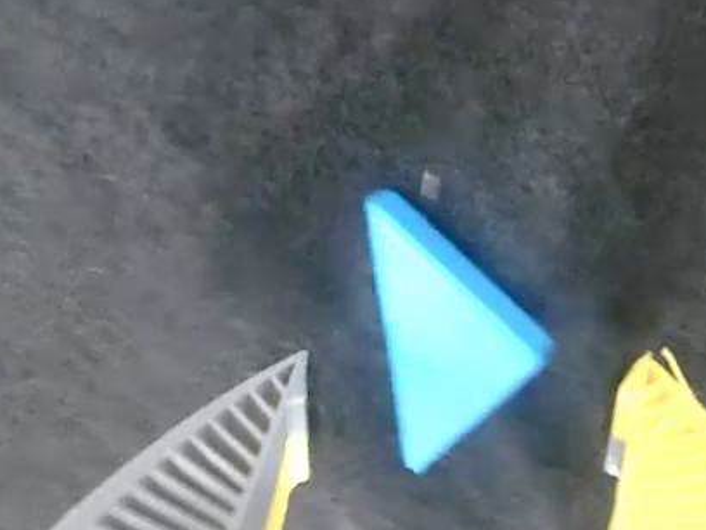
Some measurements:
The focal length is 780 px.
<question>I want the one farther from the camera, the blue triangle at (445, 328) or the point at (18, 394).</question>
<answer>My answer is the point at (18, 394).</answer>
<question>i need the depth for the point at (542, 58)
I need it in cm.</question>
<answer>Maybe 11.0 cm.</answer>
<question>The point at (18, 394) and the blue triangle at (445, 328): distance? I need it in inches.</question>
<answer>Around 3.1 in.</answer>
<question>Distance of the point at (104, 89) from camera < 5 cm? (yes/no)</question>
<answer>no</answer>
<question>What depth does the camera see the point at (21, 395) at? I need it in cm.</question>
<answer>Approximately 14.1 cm.</answer>
